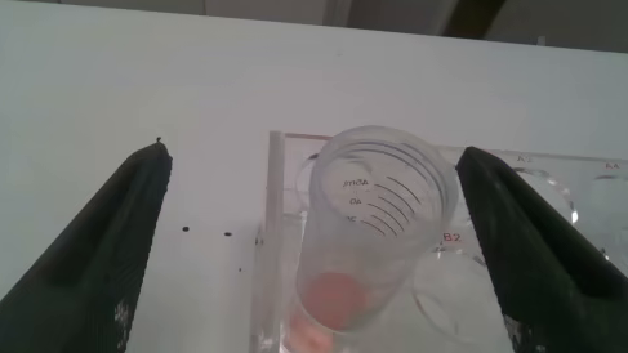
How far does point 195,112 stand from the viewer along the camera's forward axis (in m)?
0.240

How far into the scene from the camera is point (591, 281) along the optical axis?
0.278ft

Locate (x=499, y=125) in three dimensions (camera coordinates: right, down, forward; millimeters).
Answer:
(117, -32, 276)

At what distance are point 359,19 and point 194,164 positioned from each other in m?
0.906

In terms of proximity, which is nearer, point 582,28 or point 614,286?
point 614,286

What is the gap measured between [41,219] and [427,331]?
18.4 centimetres

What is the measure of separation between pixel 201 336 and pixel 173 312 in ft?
0.054

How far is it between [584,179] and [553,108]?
0.472 ft

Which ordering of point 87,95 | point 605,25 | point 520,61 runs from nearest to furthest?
point 87,95, point 520,61, point 605,25

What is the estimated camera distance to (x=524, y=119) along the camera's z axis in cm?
28.3

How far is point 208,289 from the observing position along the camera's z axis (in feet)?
0.601

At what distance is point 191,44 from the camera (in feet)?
0.893

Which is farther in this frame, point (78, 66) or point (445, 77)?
point (445, 77)

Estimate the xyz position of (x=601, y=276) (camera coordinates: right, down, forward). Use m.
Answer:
(0.055, 0.019, 0.085)

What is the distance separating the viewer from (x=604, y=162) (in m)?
0.173

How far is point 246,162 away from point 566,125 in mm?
210

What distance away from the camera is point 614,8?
1.252 m

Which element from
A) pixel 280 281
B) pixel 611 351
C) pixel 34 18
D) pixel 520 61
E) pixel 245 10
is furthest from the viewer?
pixel 245 10

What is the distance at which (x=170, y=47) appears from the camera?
0.267 m

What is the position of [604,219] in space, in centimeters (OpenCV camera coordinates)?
(10.7, 1.6, 16.4)

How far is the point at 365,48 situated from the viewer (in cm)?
29.9

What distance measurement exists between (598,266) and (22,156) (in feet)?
0.788

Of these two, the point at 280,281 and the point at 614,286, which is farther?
the point at 280,281
